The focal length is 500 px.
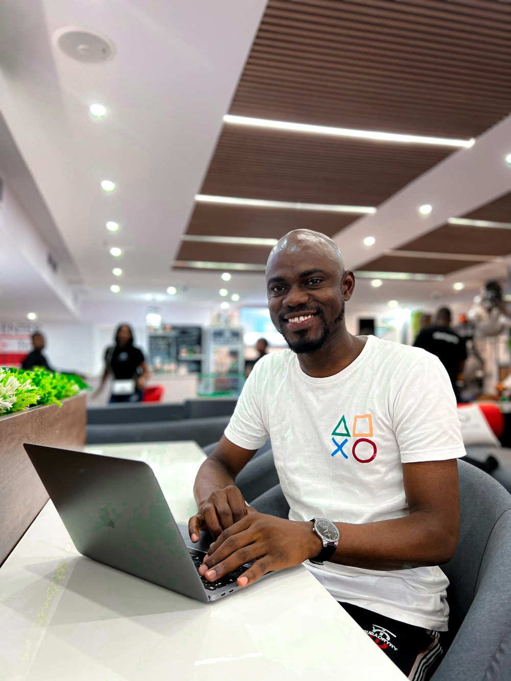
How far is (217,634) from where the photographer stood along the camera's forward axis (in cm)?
66

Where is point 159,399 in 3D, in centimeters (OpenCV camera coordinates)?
(-125, 77, 649)

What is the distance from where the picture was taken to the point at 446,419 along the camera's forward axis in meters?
1.03

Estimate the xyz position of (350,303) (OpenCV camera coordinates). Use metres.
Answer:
(2.27, -0.89, 11.85)

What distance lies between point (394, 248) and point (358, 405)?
6.30 metres

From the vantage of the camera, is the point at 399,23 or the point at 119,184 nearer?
the point at 399,23

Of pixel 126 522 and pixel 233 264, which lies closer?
pixel 126 522

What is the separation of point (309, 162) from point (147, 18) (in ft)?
7.17

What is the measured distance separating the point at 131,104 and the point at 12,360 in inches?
438

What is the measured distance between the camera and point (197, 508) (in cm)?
128

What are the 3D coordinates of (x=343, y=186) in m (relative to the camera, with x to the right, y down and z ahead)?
(0.86, -1.51, 4.88)

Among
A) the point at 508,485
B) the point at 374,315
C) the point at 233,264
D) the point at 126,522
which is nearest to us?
the point at 126,522

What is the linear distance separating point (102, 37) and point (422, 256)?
20.6 ft

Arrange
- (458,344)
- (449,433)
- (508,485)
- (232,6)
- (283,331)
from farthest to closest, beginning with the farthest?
(458,344), (508,485), (232,6), (283,331), (449,433)

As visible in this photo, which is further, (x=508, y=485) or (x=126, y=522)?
(x=508, y=485)

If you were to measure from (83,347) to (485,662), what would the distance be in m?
13.4

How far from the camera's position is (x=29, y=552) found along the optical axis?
38.2 inches

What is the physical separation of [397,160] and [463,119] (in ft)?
2.46

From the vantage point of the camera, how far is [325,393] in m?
1.22

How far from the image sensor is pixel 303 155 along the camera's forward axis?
4207 millimetres

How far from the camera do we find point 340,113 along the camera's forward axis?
138 inches

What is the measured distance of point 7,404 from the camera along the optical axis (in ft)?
3.32

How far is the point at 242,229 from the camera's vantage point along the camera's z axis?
632 centimetres
